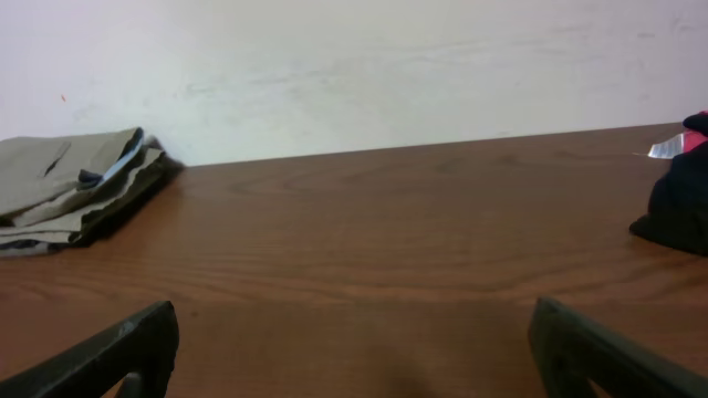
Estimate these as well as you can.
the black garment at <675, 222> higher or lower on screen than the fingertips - higher
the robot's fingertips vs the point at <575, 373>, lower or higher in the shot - higher
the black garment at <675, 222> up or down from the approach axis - down
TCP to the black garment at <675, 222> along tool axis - 21.8cm
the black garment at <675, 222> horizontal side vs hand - right
